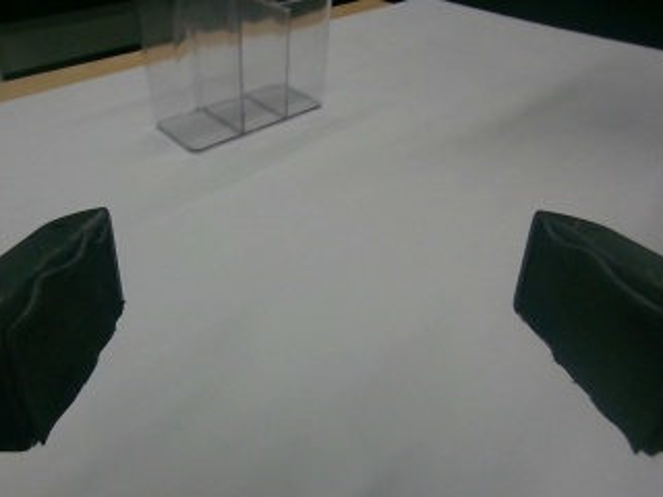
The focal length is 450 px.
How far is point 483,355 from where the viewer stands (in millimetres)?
201

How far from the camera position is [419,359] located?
0.641ft

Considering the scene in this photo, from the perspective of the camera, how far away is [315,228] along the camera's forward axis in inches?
10.05

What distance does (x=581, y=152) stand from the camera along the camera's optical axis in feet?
1.139

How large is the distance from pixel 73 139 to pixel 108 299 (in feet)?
0.934

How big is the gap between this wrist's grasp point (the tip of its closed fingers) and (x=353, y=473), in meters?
0.097

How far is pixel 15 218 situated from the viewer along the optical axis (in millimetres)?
240

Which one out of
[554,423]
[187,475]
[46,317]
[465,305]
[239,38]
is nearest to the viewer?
[46,317]

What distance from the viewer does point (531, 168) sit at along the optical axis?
1.066 feet

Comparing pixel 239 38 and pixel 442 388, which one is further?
pixel 239 38

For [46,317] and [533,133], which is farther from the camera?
[533,133]

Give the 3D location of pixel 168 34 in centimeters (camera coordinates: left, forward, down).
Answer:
(10.1, 26.9, -13.3)

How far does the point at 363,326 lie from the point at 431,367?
0.034m

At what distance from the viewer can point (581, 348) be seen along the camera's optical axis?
8.1cm

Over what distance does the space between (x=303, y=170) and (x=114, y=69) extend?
304 mm

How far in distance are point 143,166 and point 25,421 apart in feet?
0.840

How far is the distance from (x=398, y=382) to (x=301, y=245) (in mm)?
92

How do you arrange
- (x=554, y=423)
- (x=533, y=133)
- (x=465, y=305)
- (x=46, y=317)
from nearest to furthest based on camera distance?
1. (x=46, y=317)
2. (x=554, y=423)
3. (x=465, y=305)
4. (x=533, y=133)

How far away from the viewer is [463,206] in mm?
284

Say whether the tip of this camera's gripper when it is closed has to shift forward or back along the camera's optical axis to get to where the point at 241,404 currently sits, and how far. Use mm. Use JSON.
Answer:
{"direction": "forward", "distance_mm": 63}

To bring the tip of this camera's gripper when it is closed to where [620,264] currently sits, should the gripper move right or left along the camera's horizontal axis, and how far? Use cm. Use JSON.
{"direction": "right", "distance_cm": 5.1}

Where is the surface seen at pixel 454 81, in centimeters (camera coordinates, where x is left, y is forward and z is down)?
(-11.5, 43.7, -15.8)

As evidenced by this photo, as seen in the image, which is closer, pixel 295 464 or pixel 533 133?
pixel 295 464

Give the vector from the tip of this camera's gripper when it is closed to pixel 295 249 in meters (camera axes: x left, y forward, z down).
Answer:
(0.014, 0.133, 0.005)

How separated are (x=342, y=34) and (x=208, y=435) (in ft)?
1.602

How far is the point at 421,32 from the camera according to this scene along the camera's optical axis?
1.806 feet

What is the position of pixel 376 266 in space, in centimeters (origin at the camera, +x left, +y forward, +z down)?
(-2.2, 23.7, 0.9)
